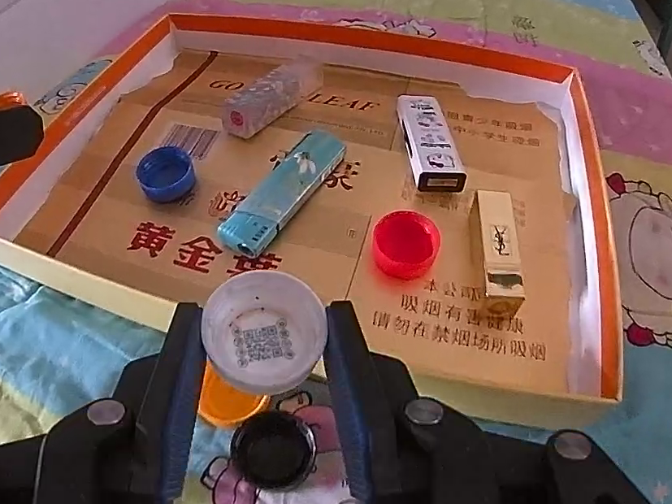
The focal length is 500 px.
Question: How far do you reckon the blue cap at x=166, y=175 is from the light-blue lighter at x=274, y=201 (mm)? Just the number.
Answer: 64

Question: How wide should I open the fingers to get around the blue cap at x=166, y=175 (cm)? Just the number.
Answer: 3.0

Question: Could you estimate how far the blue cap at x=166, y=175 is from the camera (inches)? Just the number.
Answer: 10.4

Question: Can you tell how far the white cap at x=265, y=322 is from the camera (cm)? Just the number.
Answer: 11.8

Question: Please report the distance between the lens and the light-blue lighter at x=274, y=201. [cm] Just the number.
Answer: 23.9

